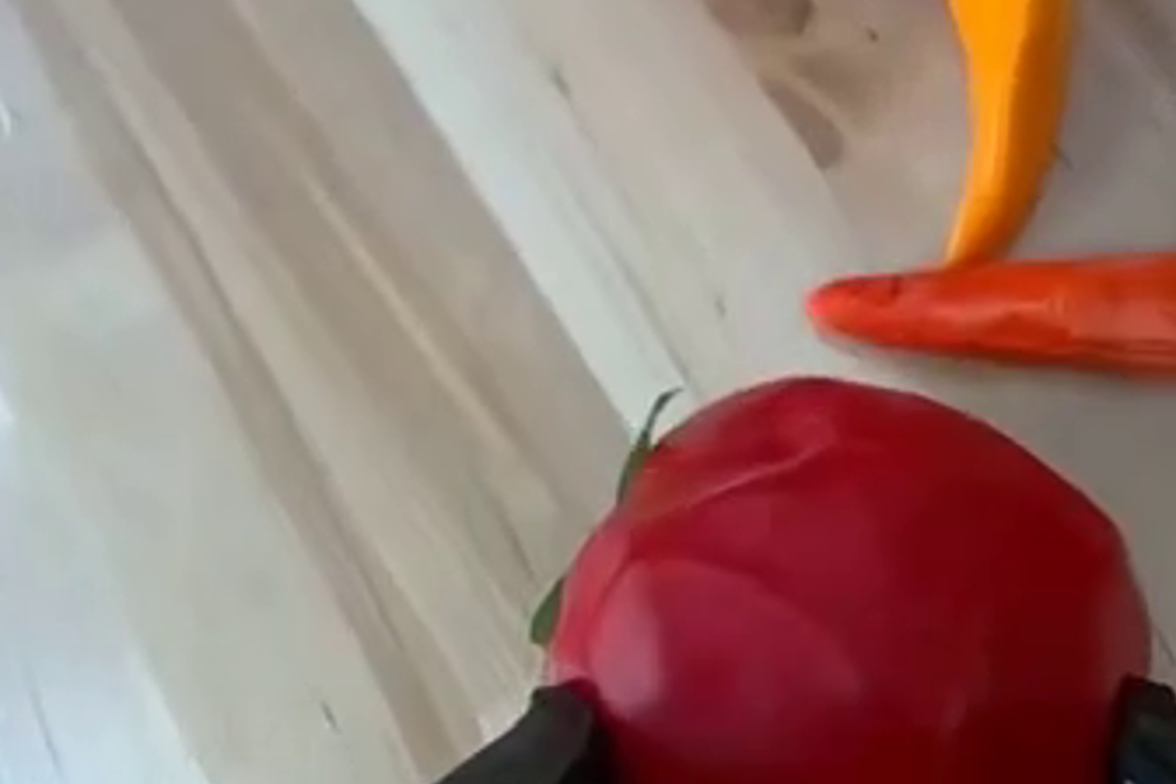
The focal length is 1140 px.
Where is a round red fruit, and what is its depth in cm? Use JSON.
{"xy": [845, 687], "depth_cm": 9.0}
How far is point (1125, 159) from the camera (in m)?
0.133
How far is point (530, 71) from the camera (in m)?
0.147
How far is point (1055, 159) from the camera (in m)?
0.135
